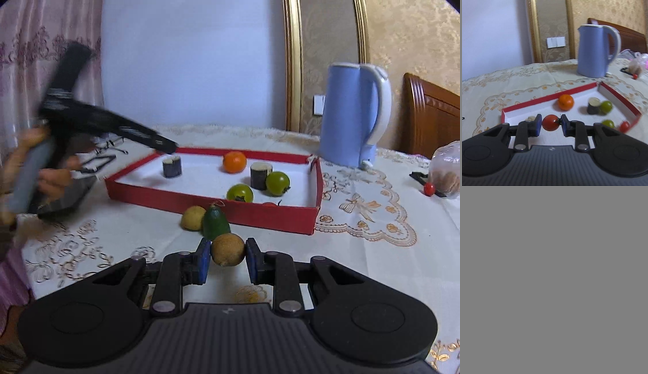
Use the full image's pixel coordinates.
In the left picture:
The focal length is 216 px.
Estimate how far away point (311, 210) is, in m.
0.215
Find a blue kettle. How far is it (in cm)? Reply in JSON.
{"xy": [350, 115], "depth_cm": 38.3}
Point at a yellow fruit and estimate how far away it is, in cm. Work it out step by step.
Pixel: (193, 218)
Edge pixels: (189, 230), (195, 205)
Size in pixels = sqrt((195 - 189)^2 + (230 - 205)^2) = 26 px
True size: about 2.9 cm
Distance from the camera = focal length * true size / size in pixels = 216 * 2.9 / 26 = 24.1 cm
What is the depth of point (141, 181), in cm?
37.8
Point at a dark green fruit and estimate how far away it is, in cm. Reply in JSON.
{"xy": [216, 223], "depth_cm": 20.5}
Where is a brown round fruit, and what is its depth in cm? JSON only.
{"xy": [228, 249], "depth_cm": 12.4}
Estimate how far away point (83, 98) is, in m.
1.125
